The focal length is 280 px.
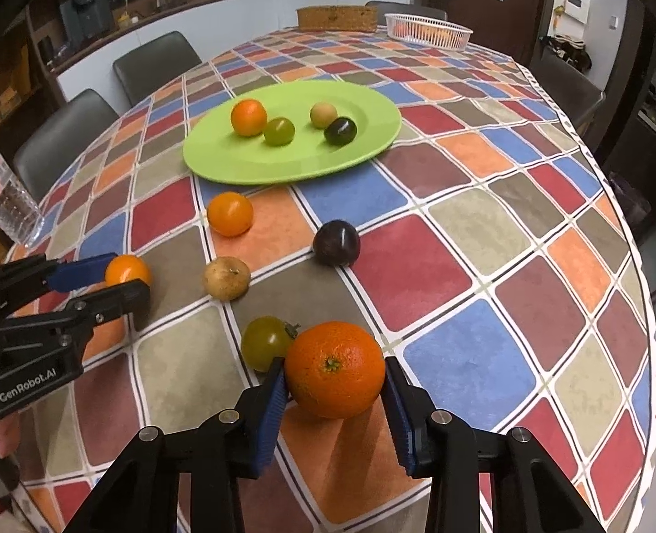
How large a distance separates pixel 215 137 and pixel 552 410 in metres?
0.37

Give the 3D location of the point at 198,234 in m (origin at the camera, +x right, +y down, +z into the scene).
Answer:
(-0.099, -0.026, 0.197)

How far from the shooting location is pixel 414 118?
27.9 centimetres

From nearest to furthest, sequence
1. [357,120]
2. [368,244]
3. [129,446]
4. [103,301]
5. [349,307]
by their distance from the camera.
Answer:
[129,446]
[103,301]
[349,307]
[368,244]
[357,120]

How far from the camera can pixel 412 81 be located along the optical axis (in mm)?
356

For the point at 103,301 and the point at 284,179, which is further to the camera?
the point at 284,179

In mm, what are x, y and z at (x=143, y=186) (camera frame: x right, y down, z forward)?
(-198, -90, 245)

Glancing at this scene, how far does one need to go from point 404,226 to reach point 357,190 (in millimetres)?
48

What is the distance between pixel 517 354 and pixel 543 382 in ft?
0.09

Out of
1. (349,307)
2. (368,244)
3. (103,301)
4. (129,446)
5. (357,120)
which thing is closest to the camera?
(129,446)

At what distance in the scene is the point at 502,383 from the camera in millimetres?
127

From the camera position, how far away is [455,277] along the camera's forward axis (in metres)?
0.17

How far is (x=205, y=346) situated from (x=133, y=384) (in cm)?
6.1

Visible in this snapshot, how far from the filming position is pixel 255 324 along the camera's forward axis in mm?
133

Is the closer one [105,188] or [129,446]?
[129,446]

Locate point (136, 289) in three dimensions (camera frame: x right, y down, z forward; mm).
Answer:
(-109, 11, 132)

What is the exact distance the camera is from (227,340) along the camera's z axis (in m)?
0.15

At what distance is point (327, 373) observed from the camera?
0.312 ft

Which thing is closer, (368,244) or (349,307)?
(349,307)

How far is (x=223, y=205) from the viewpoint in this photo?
0.575ft

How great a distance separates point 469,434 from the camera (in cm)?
6.2

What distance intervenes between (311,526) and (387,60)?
64.1 centimetres

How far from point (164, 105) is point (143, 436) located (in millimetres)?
545
